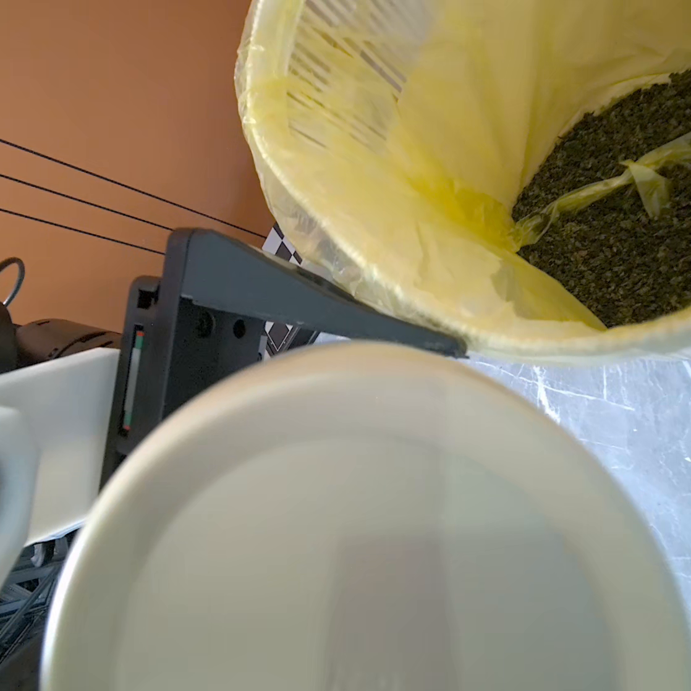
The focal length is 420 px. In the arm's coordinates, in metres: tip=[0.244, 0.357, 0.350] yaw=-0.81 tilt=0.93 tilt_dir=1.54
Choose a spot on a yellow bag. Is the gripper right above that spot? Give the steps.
Yellow bag: at (410, 106)
Where the gripper would land: (621, 477)
Gap right in the picture ~ -0.062 m
Gap up in the picture ~ 0.226 m
Picture right, in the arm's axes = (cos(yaw), sin(yaw)) = (cos(-0.81), sin(-0.81)) = (0.689, -0.724)
Picture up, in the arm's axes = (-sin(yaw), cos(yaw)) = (0.724, 0.689)
Move = gap right * picture right + gap up * picture up = -0.062 * (0.689, -0.724) + 0.226 * (0.724, 0.689) = (0.121, 0.201) m
New position = tip + move = (0.244, 0.357) + (0.121, 0.201) = (0.365, 0.558) m
Length of the move = sqrt(0.121**2 + 0.201**2) = 0.235 m
Lined up (within 0.02 m)? 0.235 >= 0.02, so no
